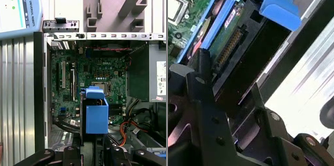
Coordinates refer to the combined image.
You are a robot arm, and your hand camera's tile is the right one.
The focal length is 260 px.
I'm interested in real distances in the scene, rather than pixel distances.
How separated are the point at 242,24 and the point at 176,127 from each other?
63 mm

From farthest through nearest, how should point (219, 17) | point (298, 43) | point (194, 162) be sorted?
1. point (298, 43)
2. point (219, 17)
3. point (194, 162)

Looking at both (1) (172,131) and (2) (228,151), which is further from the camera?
(1) (172,131)

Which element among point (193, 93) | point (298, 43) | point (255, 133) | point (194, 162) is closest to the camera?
point (194, 162)

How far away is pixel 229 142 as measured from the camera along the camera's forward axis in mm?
85

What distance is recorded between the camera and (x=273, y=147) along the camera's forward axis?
0.105 m

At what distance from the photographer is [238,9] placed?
14.0 cm

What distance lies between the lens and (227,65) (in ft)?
0.449

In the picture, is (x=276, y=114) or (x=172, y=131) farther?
(x=276, y=114)

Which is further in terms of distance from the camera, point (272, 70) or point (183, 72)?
point (272, 70)

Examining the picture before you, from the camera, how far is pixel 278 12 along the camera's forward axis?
0.125 m

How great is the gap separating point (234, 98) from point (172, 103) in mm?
38

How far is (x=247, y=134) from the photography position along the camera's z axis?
13.1 centimetres

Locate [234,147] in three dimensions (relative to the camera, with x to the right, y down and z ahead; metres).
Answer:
(-0.005, 0.021, 0.084)

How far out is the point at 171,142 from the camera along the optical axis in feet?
0.325

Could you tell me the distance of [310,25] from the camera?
0.972 feet

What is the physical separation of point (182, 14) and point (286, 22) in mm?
322

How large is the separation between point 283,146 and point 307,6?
0.758 feet

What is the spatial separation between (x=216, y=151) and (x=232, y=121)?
6.5 centimetres

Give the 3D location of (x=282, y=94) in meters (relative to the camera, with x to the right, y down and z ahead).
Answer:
(0.060, 0.023, 0.538)

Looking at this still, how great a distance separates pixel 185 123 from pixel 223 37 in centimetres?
6.4

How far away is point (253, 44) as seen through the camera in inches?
5.22

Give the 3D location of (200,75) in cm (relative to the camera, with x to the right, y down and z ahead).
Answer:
(-2.4, -0.4, 12.2)
